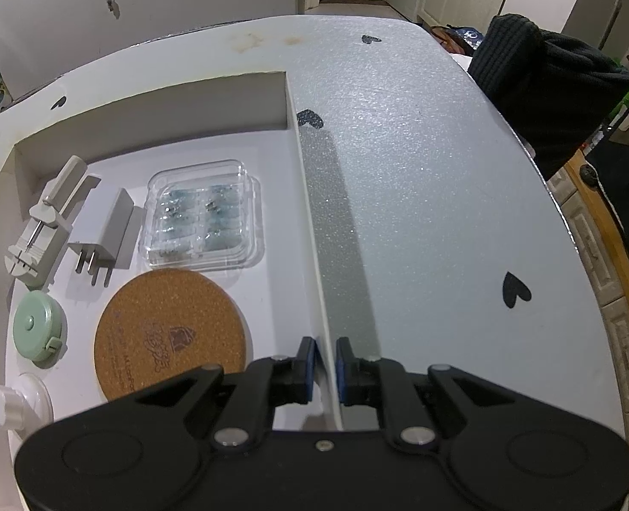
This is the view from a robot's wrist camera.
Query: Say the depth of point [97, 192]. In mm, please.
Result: It's roughly 185 mm from the lens.
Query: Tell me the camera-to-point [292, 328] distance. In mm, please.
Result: It's roughly 173 mm from the lens.
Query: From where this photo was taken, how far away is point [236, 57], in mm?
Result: Maybe 301 mm.
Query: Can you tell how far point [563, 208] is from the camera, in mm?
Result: 1065 mm from the camera.
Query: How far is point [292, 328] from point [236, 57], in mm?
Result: Best guess: 302 mm.
